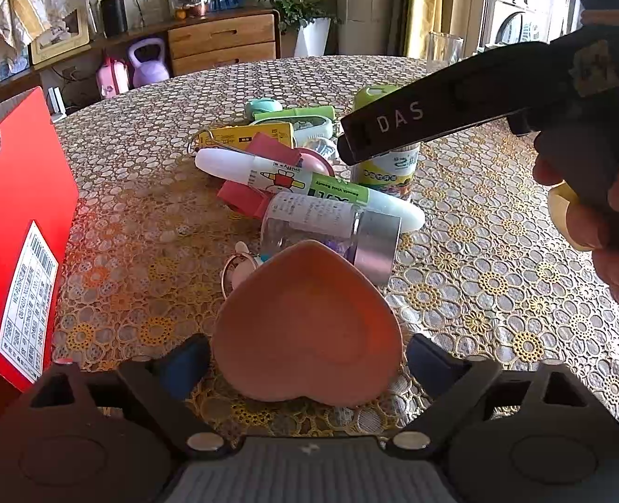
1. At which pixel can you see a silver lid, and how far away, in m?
column 378, row 245, 0.161 meters
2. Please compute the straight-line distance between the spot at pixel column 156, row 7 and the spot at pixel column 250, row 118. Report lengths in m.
1.664 meters
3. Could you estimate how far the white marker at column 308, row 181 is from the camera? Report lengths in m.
0.189 meters
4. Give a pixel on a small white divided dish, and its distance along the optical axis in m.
no small white divided dish in view
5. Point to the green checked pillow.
no green checked pillow in view
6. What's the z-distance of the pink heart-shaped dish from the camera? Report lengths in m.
0.124 meters
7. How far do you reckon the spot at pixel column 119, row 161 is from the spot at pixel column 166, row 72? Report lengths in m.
1.346 meters
